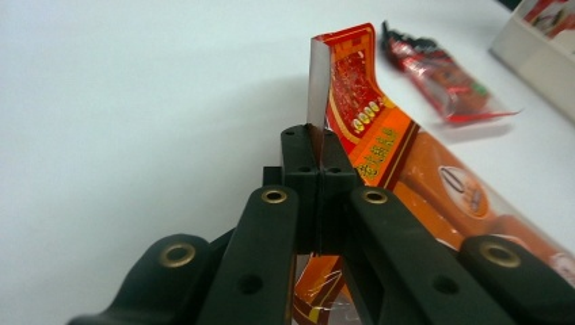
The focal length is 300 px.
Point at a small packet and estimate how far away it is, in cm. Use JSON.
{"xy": [460, 98], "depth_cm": 27.6}
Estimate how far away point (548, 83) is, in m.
0.362
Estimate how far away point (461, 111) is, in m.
0.273
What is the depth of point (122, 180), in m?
0.157
